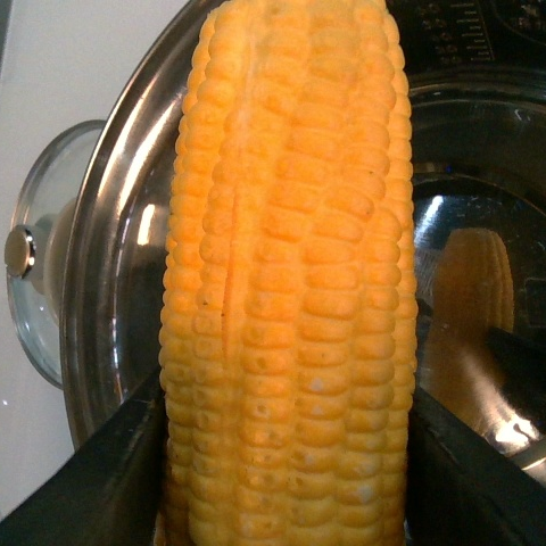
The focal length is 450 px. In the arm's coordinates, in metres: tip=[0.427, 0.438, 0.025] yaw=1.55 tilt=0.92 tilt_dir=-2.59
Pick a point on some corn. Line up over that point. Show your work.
Corn: at (290, 283)
Spot straight below the gripper: (274, 380)
Gap right in the picture ≈ 0.019 m
Gap up in the picture ≈ 0.015 m
Picture right, in the arm's axes = (cos(yaw), sin(yaw)) = (cos(1.55), sin(1.55)) = (0.021, 1.000)
Picture up, in the arm's axes = (-sin(yaw), cos(yaw)) = (-1.000, 0.021)
Move = gap right × picture right + gap up × picture up = 0.019 × (0.021, 1.000) + 0.015 × (-1.000, 0.021) = (-0.015, 0.019) m
Target = tip + move = (0.427, 0.438) + (-0.015, 0.019) = (0.412, 0.457) m
Distance to move = √((-0.015)² + 0.019²) = 0.024 m
Lined up already (within 0.02 m)? 0.024 ≥ 0.02, so no
